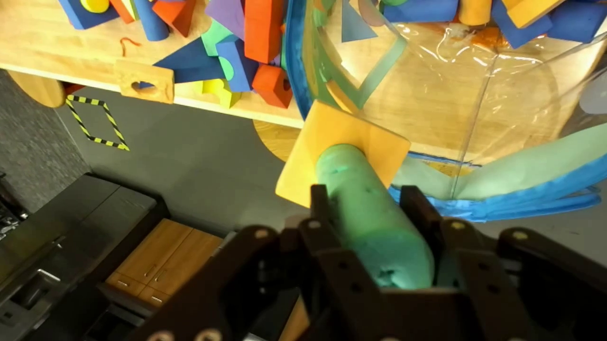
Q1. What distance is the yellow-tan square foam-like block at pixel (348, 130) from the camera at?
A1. 8.8 in

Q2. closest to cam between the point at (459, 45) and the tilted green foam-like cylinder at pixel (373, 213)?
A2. The tilted green foam-like cylinder at pixel (373, 213)

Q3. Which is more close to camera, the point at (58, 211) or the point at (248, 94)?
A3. The point at (248, 94)

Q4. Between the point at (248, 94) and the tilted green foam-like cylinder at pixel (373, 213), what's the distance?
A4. 20.4 in

